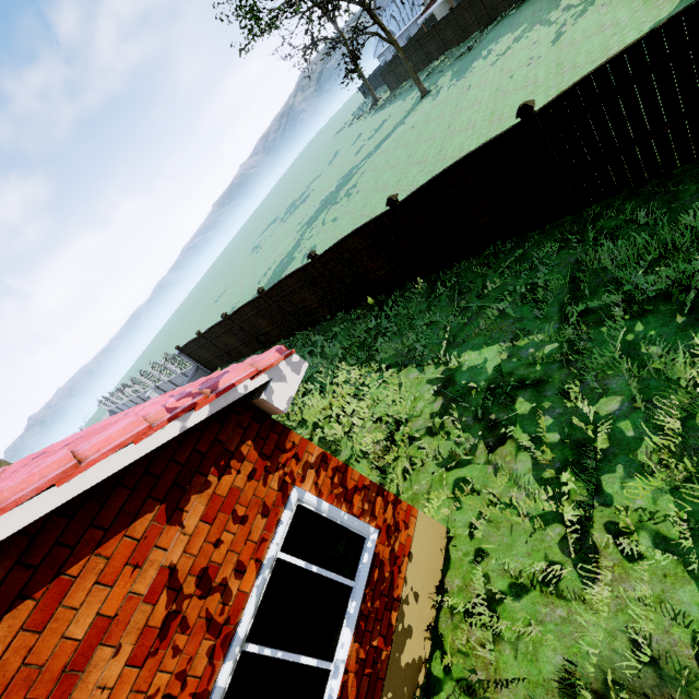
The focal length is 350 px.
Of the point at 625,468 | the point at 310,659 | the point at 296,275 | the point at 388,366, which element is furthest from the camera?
the point at 296,275

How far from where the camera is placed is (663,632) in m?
3.30

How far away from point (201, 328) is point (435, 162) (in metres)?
29.9

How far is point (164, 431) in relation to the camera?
2.75 m

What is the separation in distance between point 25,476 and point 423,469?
547 centimetres

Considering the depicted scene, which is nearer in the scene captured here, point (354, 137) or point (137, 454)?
point (137, 454)

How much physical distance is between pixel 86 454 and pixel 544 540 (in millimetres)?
5001

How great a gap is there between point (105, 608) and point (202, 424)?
1.44 meters

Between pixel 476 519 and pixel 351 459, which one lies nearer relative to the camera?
pixel 476 519

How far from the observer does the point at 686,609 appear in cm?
329

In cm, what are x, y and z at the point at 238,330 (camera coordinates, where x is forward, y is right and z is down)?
(1638, -519, -90)

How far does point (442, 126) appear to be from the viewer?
18578mm

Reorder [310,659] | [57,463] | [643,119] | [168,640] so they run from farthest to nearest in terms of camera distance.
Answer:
1. [643,119]
2. [310,659]
3. [168,640]
4. [57,463]

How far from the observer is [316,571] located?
146 inches

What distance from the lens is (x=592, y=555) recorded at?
3896 millimetres

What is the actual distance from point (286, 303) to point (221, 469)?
10648 mm

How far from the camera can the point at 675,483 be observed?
11.9 ft

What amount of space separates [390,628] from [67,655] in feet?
10.8

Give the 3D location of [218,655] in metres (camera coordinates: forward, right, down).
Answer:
(2.93, -1.10, 2.57)

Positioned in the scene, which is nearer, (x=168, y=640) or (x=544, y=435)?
(x=168, y=640)

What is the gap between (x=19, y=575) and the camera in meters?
2.27

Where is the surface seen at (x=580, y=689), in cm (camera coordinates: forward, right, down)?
(334, 221, 325)

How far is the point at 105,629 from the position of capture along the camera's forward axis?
2.49 meters
